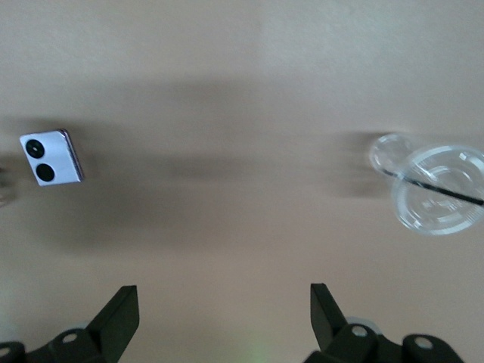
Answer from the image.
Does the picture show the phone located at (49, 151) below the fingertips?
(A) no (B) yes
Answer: A
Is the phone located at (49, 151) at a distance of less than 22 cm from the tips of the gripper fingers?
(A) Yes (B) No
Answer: B
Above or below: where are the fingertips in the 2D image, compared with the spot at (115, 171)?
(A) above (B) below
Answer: B
